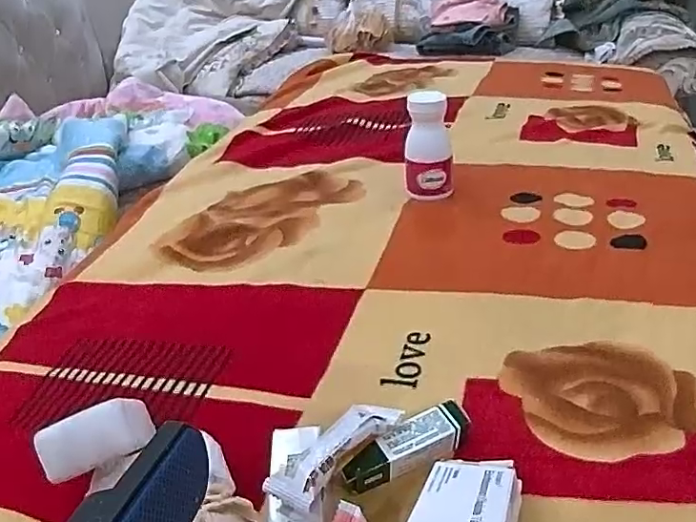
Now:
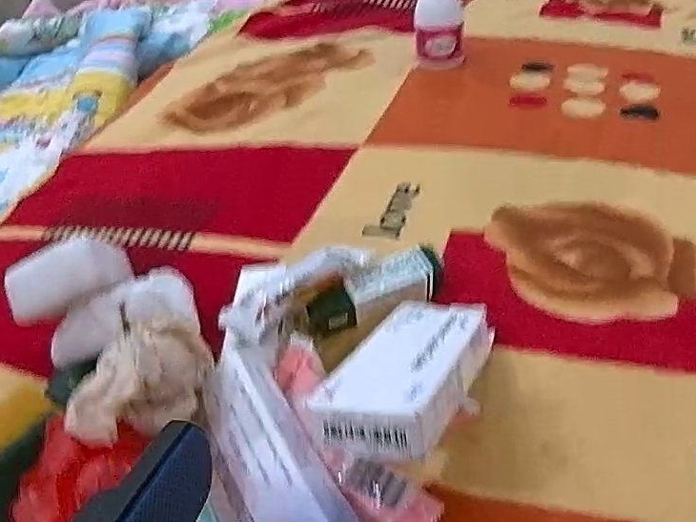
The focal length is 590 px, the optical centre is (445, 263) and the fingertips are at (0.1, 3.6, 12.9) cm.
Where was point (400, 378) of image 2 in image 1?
out of view
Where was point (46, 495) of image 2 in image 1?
out of view
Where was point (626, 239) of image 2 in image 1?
[631, 377]
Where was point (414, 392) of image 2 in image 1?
out of view
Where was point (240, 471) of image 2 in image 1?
out of view
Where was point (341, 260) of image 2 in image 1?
[375, 422]
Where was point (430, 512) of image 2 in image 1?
out of view
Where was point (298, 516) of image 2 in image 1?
out of view
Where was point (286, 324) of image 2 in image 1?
[329, 489]
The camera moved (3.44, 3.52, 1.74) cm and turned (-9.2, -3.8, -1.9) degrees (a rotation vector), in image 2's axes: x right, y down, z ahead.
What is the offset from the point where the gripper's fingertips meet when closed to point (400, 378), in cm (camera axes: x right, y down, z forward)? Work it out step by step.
Match in image 1: out of view, so can't triangulate
Estimated depth ≈ 21.3 cm
Right of the camera = (x − centre x) × depth ÷ focal length = (400 − 445) × 21.3 ÷ 590 = -1.6 cm
Down from the camera = (y − centre y) × depth ÷ focal length = (378 − 263) × 21.3 ÷ 590 = 4.2 cm
Offset = (right, down, depth) − fingertips = (-1.6, 4.2, 21.3) − (0.1, 3.6, 12.9) = (-1.7, 0.6, 8.4) cm
Between the fingers? no
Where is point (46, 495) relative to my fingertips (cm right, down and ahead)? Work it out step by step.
Match in image 1: out of view, so can't triangulate
Estimated depth ≈ 15.0 cm
Right of the camera ≈ -13.1 cm
Down from the camera ≈ 7.6 cm
Offset = (right, down, depth) − fingertips = (-13.1, 7.6, 15.0) − (0.1, 3.6, 12.9) = (-13.2, 4.0, 2.1) cm
Between the fingers? no
